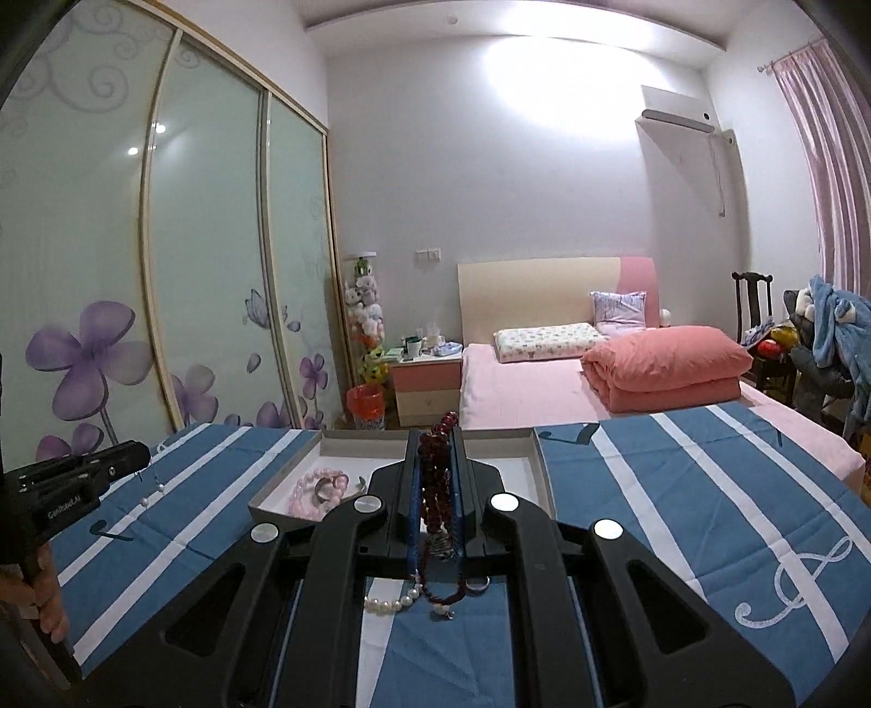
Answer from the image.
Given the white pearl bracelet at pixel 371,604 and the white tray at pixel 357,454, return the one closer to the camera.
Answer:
Of the white pearl bracelet at pixel 371,604 and the white tray at pixel 357,454, the lower depth value goes to the white pearl bracelet.
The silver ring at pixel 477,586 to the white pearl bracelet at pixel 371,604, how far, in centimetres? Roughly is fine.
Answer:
The estimated distance from the white pearl bracelet at pixel 371,604 to the silver ring at pixel 477,586 is 9 centimeters.
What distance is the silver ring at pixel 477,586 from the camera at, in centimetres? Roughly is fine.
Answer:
The distance from the camera to the silver ring at pixel 477,586 comes out to 23 centimeters.
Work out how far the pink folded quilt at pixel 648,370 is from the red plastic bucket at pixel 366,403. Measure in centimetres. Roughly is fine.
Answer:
The pink folded quilt at pixel 648,370 and the red plastic bucket at pixel 366,403 are 159 centimeters apart.
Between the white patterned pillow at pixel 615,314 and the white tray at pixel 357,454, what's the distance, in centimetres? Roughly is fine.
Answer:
Between the white patterned pillow at pixel 615,314 and the white tray at pixel 357,454, the distance is 204 centimeters.
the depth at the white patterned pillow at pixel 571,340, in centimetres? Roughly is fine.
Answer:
From the viewpoint of this photo, the white patterned pillow at pixel 571,340 is 181 centimeters away.
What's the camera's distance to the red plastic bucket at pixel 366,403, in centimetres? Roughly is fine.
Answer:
The distance between the lens and the red plastic bucket at pixel 366,403 is 206 centimeters.
